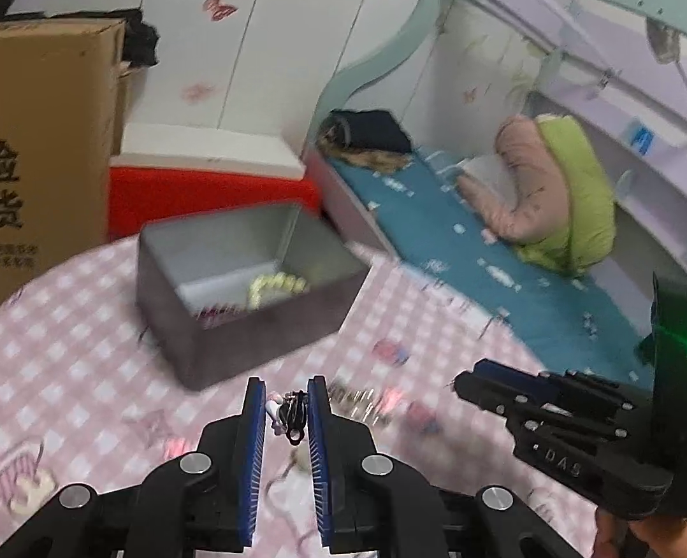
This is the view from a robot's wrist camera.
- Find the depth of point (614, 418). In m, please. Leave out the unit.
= 0.185
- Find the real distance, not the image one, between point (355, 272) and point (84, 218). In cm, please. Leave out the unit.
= 74.7
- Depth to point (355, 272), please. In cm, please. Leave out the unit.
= 27.6
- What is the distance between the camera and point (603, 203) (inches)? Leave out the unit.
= 53.0
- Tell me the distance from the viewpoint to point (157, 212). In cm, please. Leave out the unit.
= 117.5
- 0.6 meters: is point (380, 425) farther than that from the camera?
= no
